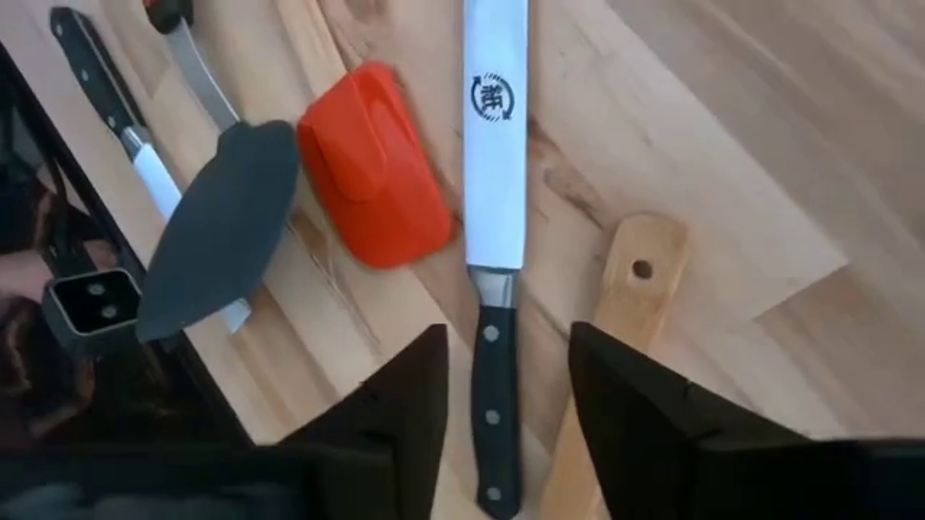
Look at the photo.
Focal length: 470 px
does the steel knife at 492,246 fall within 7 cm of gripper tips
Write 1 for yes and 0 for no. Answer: 0
